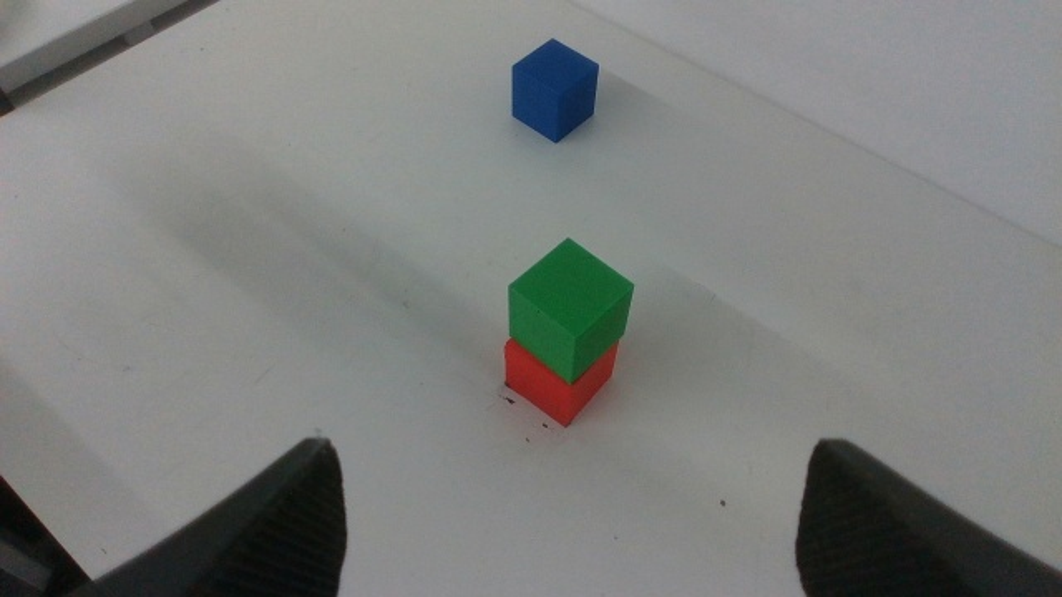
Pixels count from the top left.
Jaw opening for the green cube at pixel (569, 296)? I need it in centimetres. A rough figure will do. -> Maybe 7 centimetres.
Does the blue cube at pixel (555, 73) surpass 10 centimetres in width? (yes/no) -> No
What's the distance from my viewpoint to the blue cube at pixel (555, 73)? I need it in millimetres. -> Depth: 605 millimetres.
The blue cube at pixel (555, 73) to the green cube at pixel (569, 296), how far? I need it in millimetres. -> I get 276 millimetres.
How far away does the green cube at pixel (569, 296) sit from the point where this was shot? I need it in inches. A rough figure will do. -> It's roughly 16 inches from the lens.
